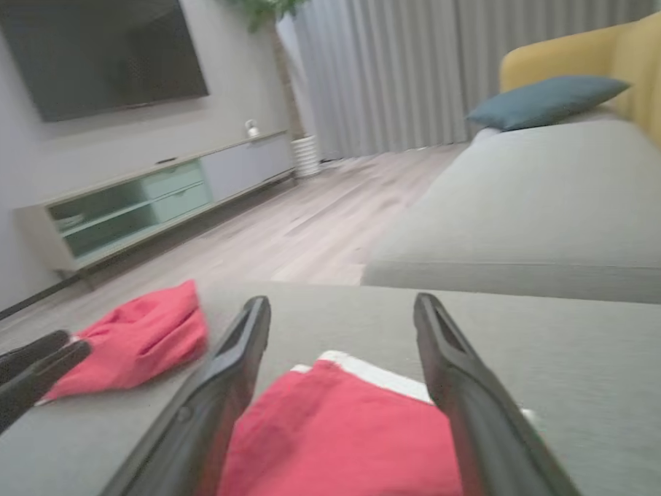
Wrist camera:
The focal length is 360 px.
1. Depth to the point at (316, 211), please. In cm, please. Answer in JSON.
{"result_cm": 240.1}
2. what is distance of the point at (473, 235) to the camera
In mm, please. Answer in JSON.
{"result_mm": 601}
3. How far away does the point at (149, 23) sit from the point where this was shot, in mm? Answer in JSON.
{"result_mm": 2489}
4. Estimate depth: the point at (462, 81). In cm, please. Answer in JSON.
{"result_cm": 342.3}
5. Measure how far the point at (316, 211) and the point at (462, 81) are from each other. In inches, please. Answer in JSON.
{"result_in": 83.5}
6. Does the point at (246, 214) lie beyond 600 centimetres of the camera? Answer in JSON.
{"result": false}
